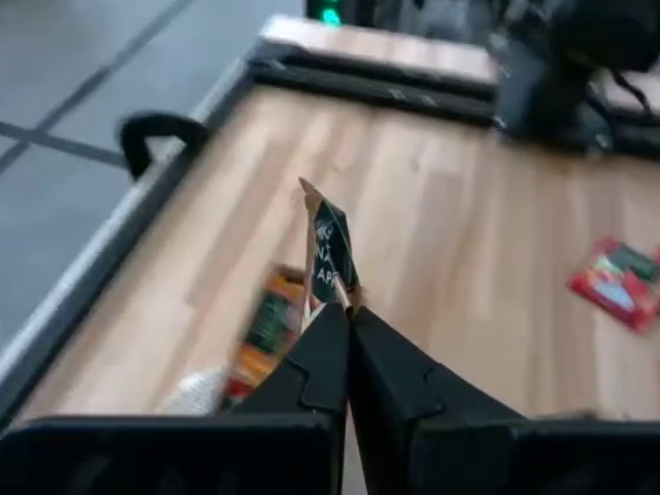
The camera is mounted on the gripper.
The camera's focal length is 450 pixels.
Given the spot at pixel column 3, row 167 and the spot at pixel column 615, row 230, return the one farther from the camera. -> The spot at pixel column 3, row 167 is deeper.
Depth of the spot at pixel column 531, row 378 from the viewer? -> Roughly 34.9 cm from the viewpoint.
Quick one: depth of the spot at pixel column 124, row 79? -> The camera is 210.4 cm from the spot at pixel column 124, row 79.
Straight-line distance, the spot at pixel column 598, row 241 to the spot at pixel column 109, row 180? -> It's about 166.8 cm.
